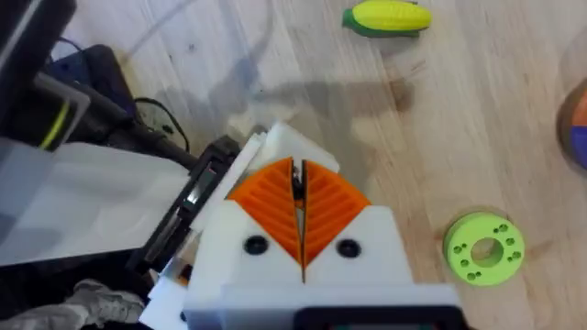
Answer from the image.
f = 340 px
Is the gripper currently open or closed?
The gripper is closed.
How far is the vegetable at (385,16) from where the picture was taken (millimetres)? Just the number.
340
Report the depth value at the point at (540,77). Give it in millimetres. Just the number.
374
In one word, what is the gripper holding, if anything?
Nothing
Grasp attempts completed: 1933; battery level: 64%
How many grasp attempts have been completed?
A total of 1933 grasp attempts have been completed.
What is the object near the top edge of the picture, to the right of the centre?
A toy ear of corn
distance the point at (150,88) and the vegetable at (385,16)
Give it in millimetres. Just the number.
271
Camera distance of the point at (287,228) (millimetres)? Just the number.
134
